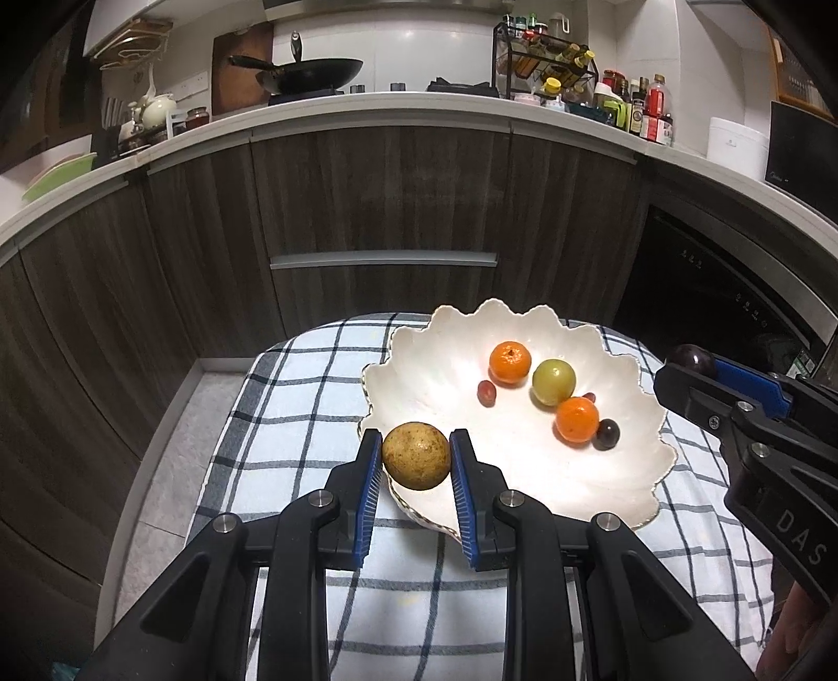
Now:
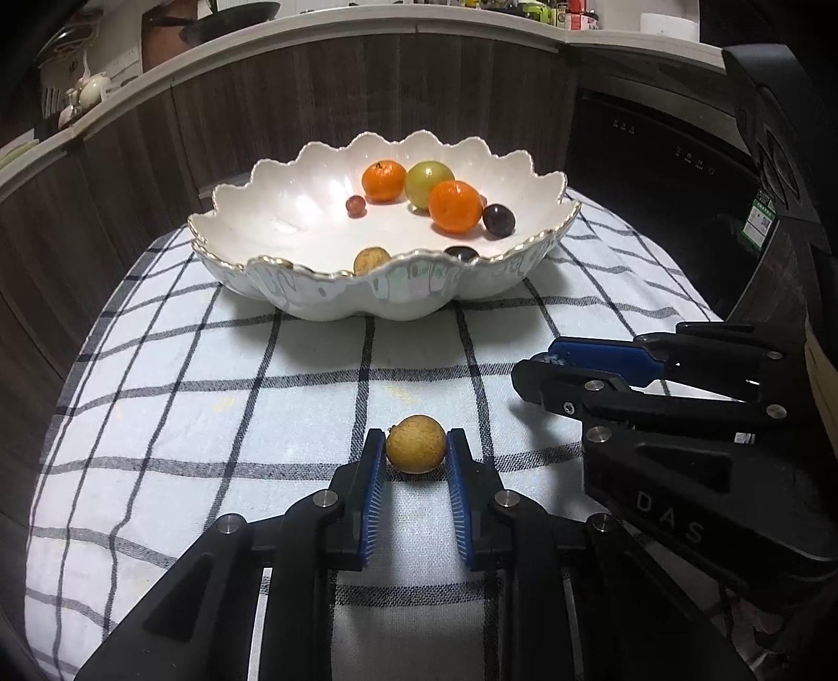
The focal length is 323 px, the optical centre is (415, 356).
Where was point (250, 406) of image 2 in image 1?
[433, 605]
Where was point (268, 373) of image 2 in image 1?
[444, 578]
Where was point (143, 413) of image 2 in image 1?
hidden
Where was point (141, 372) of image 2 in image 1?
hidden
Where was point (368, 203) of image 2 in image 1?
[496, 388]
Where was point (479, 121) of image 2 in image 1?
[557, 233]
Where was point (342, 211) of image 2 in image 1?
[473, 395]
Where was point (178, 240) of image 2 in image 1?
[286, 372]
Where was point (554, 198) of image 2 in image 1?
[655, 427]
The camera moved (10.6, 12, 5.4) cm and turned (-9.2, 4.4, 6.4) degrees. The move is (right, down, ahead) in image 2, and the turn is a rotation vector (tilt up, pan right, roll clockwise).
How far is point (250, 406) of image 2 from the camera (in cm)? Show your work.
Same point in image 1: (433, 605)
Lens distortion: too large to triangulate
Depth ≈ 15.6 cm
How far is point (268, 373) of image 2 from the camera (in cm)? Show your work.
Same point in image 1: (444, 578)
Lens distortion: too large to triangulate
Depth ≈ 17.1 cm
